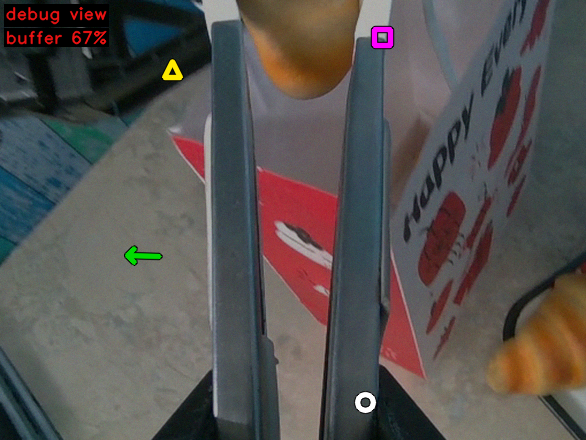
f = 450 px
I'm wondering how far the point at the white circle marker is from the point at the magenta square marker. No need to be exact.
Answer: 8 cm
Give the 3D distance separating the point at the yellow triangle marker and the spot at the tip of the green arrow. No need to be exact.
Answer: 35 cm
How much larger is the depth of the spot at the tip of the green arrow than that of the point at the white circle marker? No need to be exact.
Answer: 45 cm
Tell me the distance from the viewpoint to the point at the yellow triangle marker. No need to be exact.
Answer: 22 cm
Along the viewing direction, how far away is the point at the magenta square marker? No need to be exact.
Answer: 10 cm
